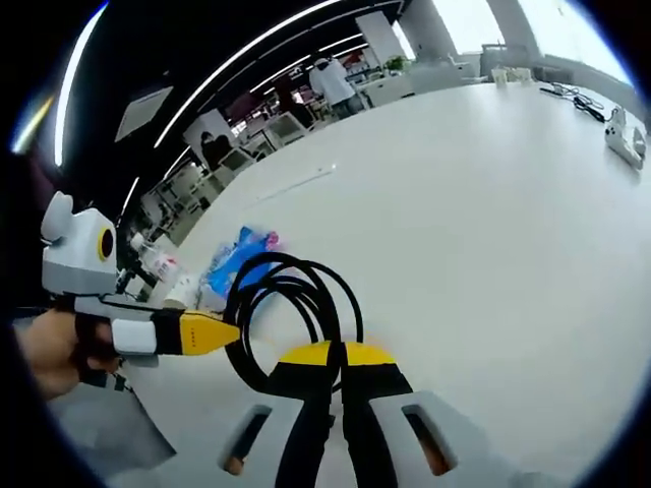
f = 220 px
How far from the camera would you say the point at column 299, row 181 is? Give it in cm.
About 49.7 cm.

How far from the camera would you say the point at column 388, row 271 is? Give it in cm.
About 20.4 cm.

How far from the camera would you say the point at column 368, row 83 is? Give it in cm.
About 225.9 cm.

How far from the camera would you say the point at column 210, row 374 is? Give it in cm.
About 20.6 cm.

How far from the camera would you say the point at column 422, row 322 is? Give it in cm.
About 15.2 cm.

How far from the camera would you say the point at column 407, row 159 is? Give it in cm.
About 34.0 cm.

What's the distance to the point at column 454, row 257 from the camera position? Give it in cm.
About 17.7 cm.

